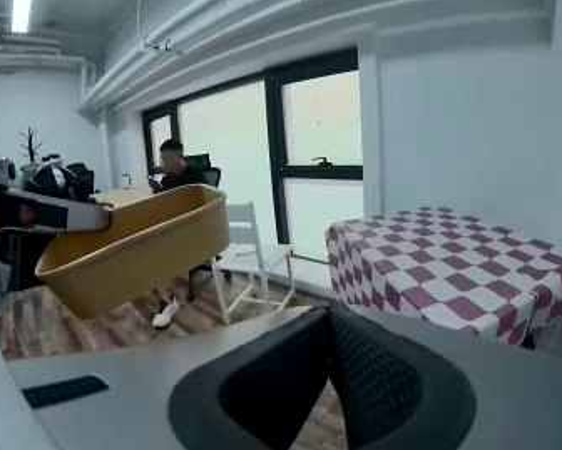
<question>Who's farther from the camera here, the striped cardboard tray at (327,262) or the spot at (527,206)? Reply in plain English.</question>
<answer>I don't see a striped cardboard tray.</answer>
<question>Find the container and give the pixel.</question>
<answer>(136,243)</answer>
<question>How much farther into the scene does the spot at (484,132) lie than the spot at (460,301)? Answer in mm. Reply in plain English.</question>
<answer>By about 430 mm.</answer>
